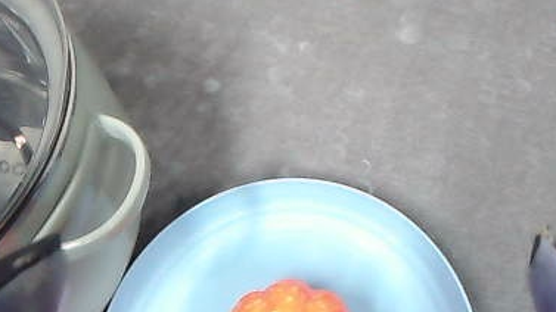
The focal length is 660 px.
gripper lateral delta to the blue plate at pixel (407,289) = right: 6 centimetres
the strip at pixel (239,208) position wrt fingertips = not found
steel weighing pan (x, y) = no steel weighing pan in view
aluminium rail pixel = not visible
